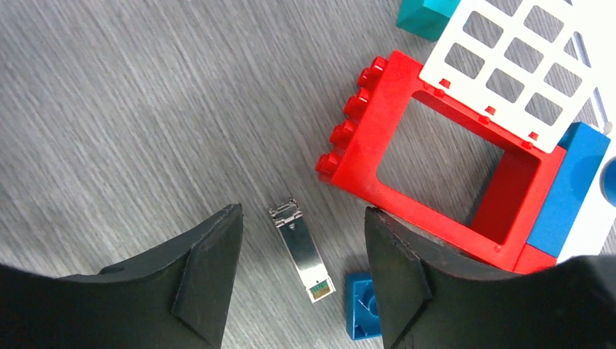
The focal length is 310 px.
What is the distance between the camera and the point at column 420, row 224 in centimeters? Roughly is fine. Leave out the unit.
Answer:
14
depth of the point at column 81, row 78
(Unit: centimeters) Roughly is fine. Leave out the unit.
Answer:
13
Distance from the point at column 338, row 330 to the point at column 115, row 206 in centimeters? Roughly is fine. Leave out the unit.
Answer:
13
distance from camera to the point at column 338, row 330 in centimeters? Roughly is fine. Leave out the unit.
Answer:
17
